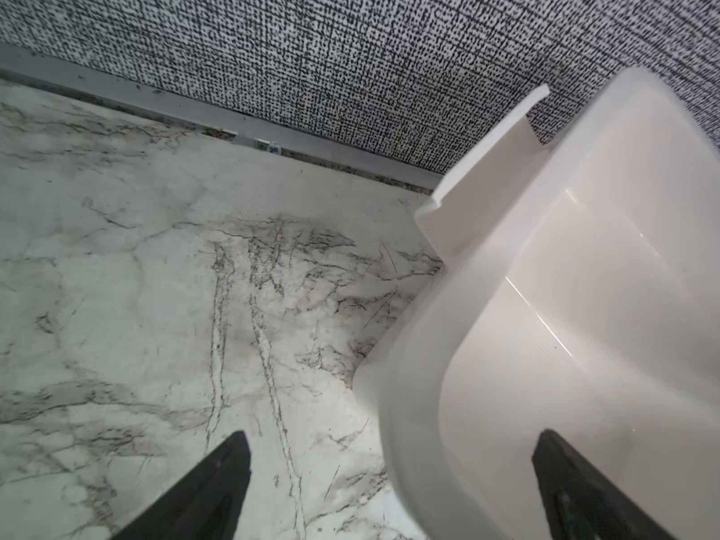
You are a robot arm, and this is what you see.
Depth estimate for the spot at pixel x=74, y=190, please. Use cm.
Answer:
22.6 centimetres
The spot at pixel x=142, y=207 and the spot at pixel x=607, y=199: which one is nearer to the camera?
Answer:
the spot at pixel x=607, y=199
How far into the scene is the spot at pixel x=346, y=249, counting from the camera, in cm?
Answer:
26.5 centimetres
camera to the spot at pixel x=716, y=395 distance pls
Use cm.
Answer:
21.3 centimetres
